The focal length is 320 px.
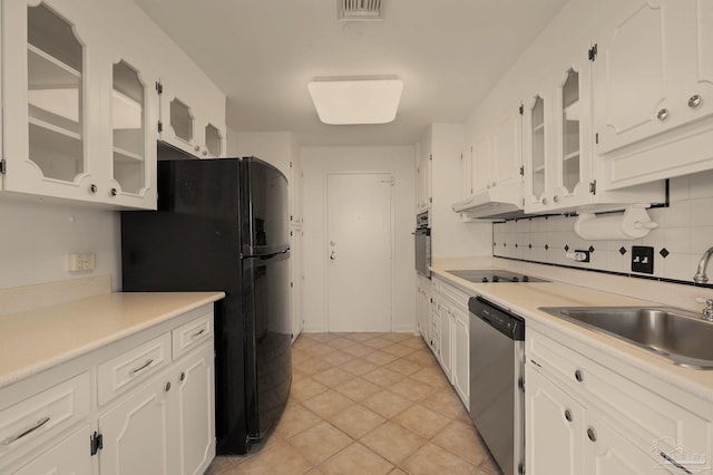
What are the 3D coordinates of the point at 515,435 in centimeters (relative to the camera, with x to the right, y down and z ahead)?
(71, 88, 143)

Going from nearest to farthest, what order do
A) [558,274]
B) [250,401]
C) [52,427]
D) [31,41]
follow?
[52,427] < [31,41] < [250,401] < [558,274]

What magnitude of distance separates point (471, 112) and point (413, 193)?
1347 millimetres

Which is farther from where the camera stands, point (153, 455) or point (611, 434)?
point (153, 455)

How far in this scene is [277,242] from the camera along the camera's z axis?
210 cm

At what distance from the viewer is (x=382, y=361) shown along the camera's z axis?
3143 mm

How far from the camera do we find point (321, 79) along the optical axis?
7.73 feet

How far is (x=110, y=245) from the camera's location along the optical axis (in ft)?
5.74

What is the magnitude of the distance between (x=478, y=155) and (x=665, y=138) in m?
1.76

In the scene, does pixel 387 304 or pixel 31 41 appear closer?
pixel 31 41

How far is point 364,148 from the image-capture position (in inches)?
163

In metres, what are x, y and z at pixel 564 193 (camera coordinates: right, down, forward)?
(1.02, -0.22, 1.58)

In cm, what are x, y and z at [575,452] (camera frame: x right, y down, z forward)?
(74, 72, 108)

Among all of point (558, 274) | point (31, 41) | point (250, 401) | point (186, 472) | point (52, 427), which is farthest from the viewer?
point (558, 274)

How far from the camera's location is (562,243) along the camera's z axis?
210 centimetres

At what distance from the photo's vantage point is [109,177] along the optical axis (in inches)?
54.7

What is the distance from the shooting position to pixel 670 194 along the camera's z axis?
136 cm

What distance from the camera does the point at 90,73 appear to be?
1304 mm

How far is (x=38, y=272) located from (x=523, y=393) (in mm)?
2171

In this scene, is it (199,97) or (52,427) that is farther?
(199,97)

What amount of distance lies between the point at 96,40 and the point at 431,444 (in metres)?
2.61

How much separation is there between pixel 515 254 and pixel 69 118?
294cm

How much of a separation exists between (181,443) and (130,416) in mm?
387
